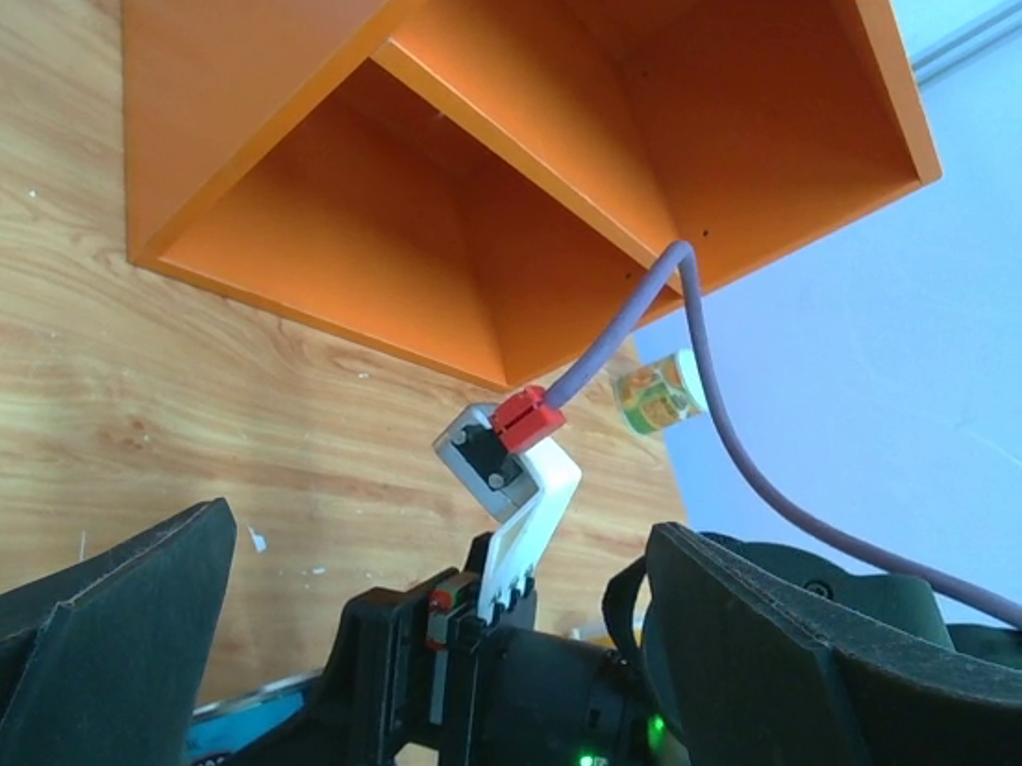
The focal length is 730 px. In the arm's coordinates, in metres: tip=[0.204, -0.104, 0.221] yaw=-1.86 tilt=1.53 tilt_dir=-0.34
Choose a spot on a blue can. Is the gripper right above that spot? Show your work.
Blue can: at (226, 728)
Spot straight below the gripper: (17, 714)
Gap right in the image ≈ 0.059 m
Gap up in the image ≈ -0.001 m
Image right, in the arm's axes = (cos(yaw), sin(yaw)) = (cos(-1.86), sin(-1.86)) = (-0.285, -0.958)
Image up, in the arm's axes = (-sin(yaw), cos(yaw)) = (0.958, -0.285)
Move = gap right × image right + gap up × image up = 0.059 × (-0.285, -0.958) + (-0.001) × (0.958, -0.285) = (-0.018, -0.056) m
Target = tip + move = (0.204, -0.104) + (-0.018, -0.056) = (0.186, -0.160) m
Length of the move = √((-0.018)² + (-0.056)²) = 0.059 m
Lined up (within 0.02 m)? 0.059 ≥ 0.02, so no
